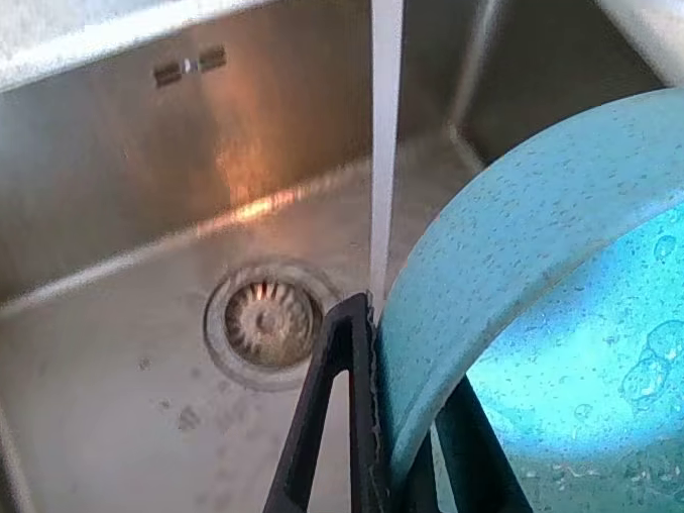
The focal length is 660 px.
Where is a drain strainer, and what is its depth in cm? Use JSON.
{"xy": [272, 296], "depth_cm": 58.7}
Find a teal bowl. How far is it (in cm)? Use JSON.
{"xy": [645, 278], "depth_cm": 14.6}
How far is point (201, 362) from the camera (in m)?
0.56
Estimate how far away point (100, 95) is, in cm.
42.7
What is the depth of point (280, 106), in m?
0.51
